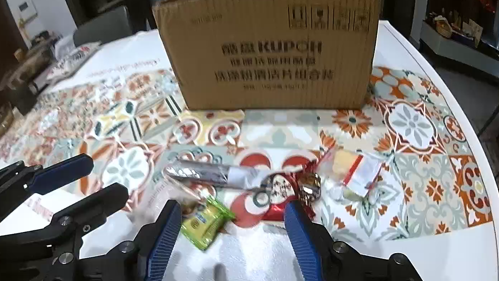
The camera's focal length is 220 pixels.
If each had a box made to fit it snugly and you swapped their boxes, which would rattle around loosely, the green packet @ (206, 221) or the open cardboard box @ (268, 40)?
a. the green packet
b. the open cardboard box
a. the green packet

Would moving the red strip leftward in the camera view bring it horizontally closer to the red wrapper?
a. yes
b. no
a. yes

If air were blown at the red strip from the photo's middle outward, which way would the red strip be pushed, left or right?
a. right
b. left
a. right

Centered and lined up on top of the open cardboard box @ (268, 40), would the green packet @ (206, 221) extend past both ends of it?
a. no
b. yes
a. no

